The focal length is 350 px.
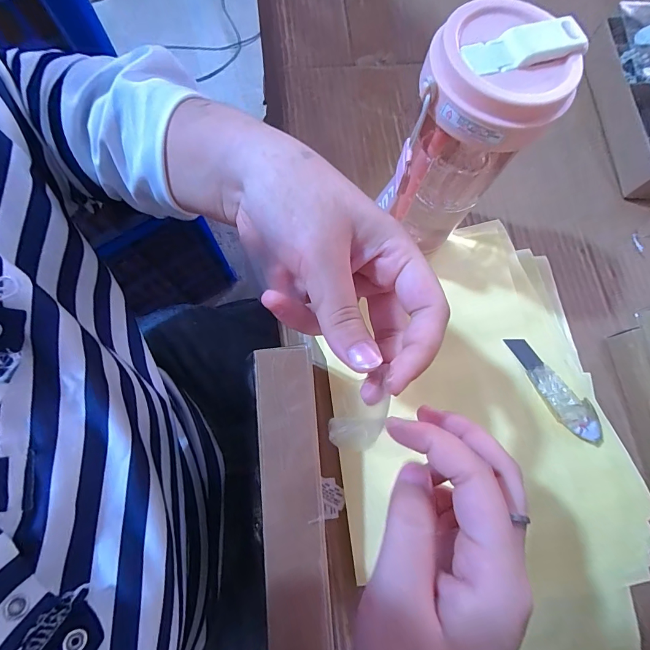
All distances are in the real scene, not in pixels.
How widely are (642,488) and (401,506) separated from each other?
27.8 centimetres

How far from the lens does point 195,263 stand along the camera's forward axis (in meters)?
0.91

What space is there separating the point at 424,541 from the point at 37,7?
583 mm

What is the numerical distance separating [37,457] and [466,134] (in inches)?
11.14

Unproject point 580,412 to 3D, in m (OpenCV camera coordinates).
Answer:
(0.217, 0.074, 0.296)

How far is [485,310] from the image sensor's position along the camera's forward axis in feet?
1.07

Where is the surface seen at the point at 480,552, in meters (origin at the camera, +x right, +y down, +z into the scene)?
(0.059, 0.087, 0.134)

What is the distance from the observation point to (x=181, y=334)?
1.366 feet

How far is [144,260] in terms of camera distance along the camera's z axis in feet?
2.55

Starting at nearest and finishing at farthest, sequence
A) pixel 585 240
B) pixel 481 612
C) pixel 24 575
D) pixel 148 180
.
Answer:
pixel 481 612
pixel 24 575
pixel 148 180
pixel 585 240

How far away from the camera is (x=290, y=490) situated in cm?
23.5

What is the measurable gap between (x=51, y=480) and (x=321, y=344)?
198 mm

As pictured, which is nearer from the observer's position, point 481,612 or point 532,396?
point 481,612

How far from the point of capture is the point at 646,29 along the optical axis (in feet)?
1.23

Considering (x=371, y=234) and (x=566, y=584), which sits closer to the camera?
(x=371, y=234)

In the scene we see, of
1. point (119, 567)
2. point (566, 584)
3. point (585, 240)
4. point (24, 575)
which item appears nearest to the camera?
point (24, 575)

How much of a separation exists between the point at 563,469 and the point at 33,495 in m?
0.36

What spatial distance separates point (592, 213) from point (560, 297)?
4.23 inches

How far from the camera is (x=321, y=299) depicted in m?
0.16

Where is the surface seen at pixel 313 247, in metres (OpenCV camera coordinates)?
(-0.005, -0.034, 0.155)

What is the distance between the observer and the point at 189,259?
881 millimetres

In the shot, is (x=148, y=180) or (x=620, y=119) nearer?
(x=148, y=180)

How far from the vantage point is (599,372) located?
321mm
